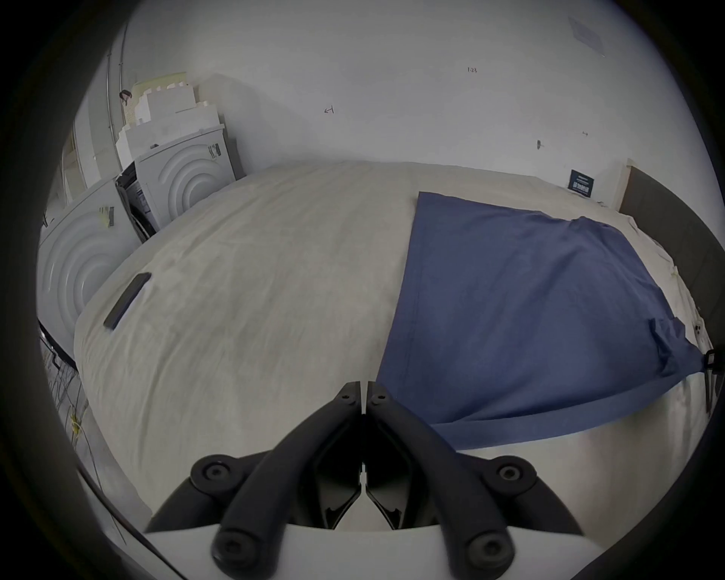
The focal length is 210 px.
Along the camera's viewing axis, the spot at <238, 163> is 1015 millimetres out.
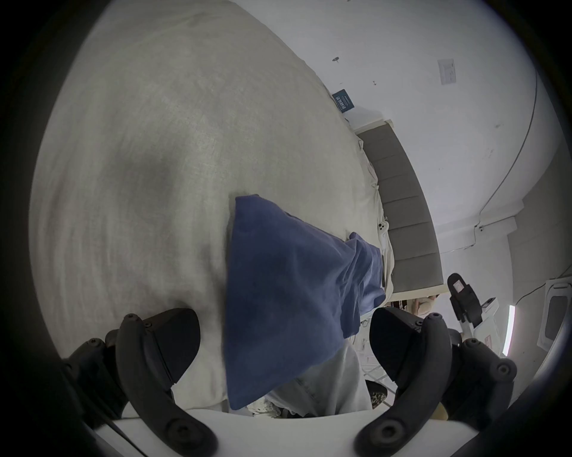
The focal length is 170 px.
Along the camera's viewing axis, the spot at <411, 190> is 754 millimetres out.
